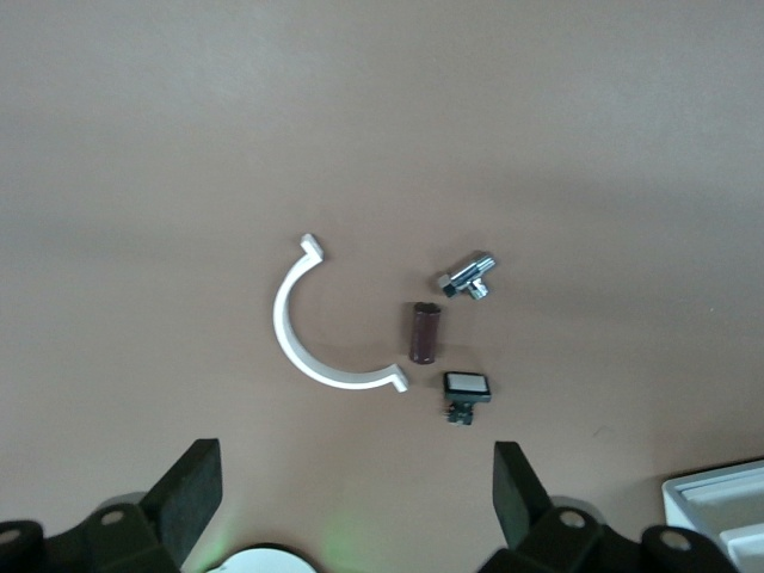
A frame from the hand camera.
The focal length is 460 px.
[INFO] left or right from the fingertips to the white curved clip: Left
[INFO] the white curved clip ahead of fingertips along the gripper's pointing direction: 348 millimeters
